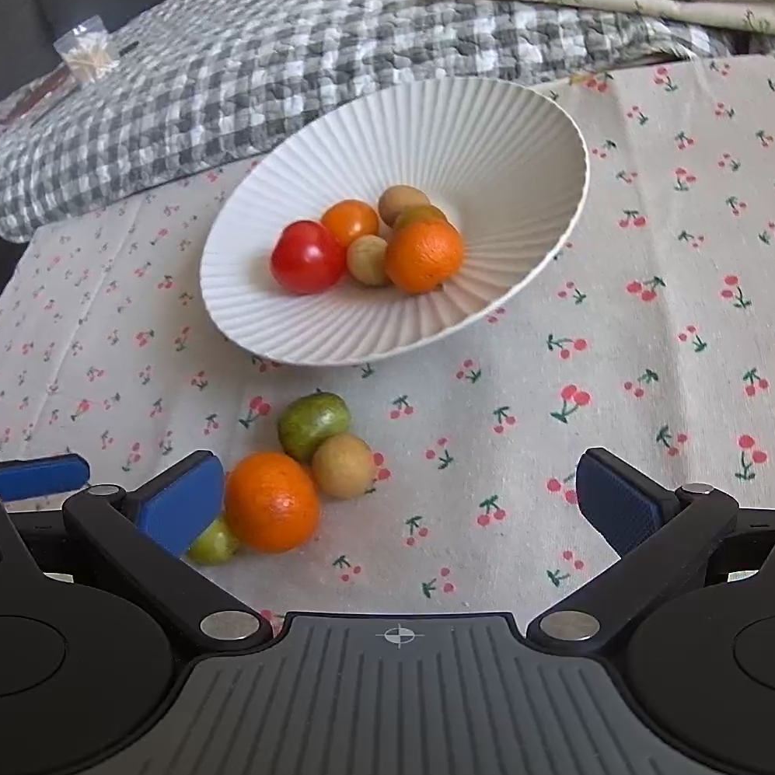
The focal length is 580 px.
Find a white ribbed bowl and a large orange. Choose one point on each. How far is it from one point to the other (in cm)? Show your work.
White ribbed bowl: at (479, 145), depth ≈ 32.4 cm
Large orange: at (271, 512), depth ≈ 21.5 cm
Difference across the image ≈ 20.0 cm
Depth difference = 32.4 - 21.5 = 10.9 cm
Straight-line distance = √(difference across the image² + depth difference²) = √(20.0² + 10.9²) = 22.8 cm
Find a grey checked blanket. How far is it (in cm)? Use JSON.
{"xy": [283, 36], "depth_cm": 45.4}
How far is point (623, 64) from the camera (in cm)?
34.0
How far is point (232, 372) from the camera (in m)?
0.310
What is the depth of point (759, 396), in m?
0.199
